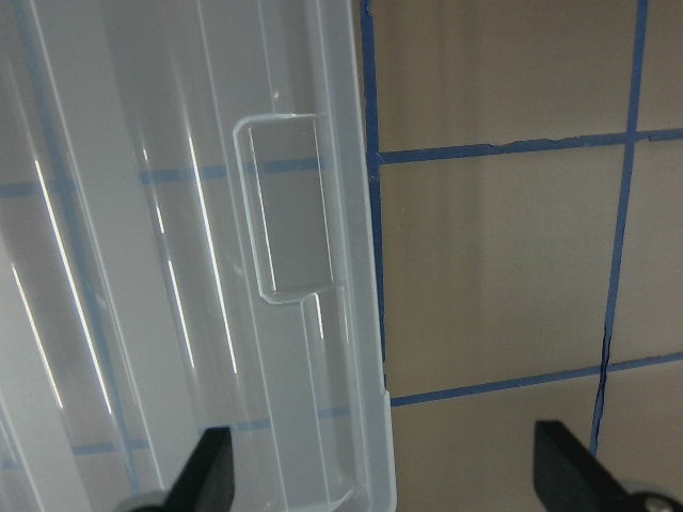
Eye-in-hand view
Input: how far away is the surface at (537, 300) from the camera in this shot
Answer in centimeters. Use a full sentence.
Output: From the lens, the surface at (537, 300) is about 48.1cm away.
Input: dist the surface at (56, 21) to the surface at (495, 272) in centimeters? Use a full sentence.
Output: The surface at (56, 21) and the surface at (495, 272) are 40.5cm apart.
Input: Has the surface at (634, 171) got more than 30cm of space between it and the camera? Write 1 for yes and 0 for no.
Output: 1
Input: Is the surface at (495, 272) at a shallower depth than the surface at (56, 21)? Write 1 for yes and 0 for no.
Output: 0
